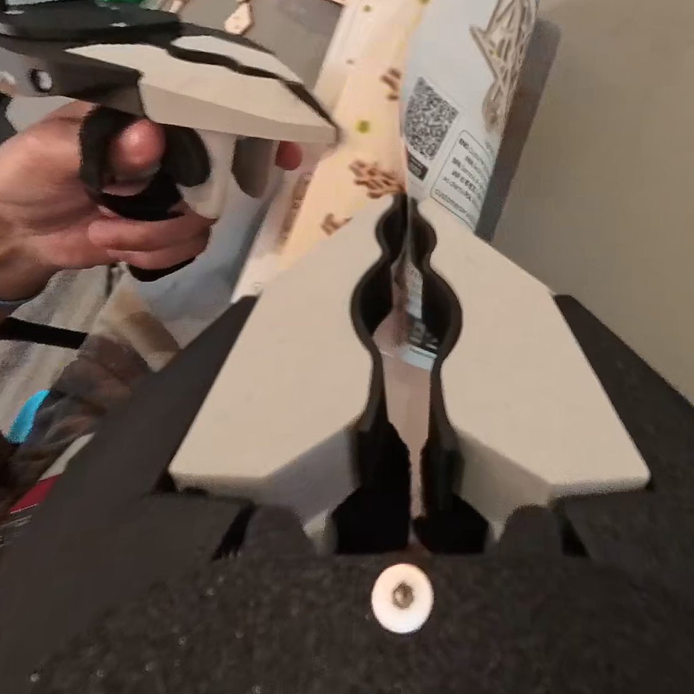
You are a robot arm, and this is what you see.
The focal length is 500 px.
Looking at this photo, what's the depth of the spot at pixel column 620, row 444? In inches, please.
I'd say 3 in.
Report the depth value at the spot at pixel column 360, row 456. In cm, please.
8 cm, roughly.
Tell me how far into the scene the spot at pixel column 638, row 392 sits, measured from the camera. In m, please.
Around 0.07 m.
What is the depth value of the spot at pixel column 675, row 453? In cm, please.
Maybe 7 cm.
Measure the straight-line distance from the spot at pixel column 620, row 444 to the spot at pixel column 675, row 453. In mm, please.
Close to 7 mm.
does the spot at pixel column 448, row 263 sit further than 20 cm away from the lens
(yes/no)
no
